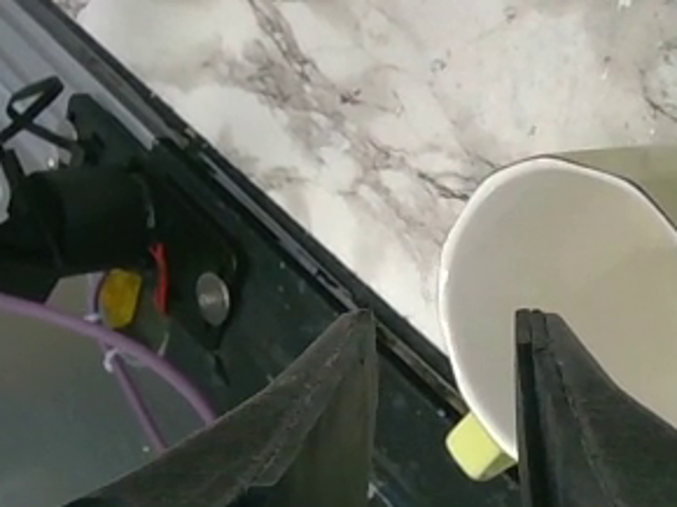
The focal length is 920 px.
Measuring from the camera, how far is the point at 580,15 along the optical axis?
0.331 meters

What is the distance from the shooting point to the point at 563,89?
0.342 meters

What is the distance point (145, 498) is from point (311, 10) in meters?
0.390

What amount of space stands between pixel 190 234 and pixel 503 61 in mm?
243

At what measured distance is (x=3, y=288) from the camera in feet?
1.655

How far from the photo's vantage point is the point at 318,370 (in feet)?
0.393

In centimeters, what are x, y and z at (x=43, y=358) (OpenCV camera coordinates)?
(-21.8, 7.8, 73.3)

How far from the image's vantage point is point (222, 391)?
0.550 metres

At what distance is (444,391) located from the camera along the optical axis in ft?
1.384

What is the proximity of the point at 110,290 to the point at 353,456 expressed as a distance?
51.2 cm

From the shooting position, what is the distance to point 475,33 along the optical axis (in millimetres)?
371

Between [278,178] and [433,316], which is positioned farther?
[278,178]

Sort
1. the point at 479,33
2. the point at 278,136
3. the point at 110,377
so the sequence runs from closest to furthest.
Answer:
the point at 479,33 < the point at 278,136 < the point at 110,377

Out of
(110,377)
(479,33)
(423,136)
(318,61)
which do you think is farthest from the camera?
(110,377)

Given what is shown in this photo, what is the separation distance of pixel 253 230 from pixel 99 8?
0.655ft

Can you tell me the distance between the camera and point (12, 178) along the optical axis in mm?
494

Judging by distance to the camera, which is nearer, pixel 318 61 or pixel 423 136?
pixel 423 136

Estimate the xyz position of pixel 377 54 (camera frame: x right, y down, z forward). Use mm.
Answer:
(18, -90, 416)

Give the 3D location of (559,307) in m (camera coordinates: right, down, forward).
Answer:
(0.064, 0.016, 0.261)

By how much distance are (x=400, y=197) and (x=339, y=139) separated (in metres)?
0.048

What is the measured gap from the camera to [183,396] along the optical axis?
1.888 feet

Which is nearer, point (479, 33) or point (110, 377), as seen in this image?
point (479, 33)

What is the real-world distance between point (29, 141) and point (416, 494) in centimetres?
37.8
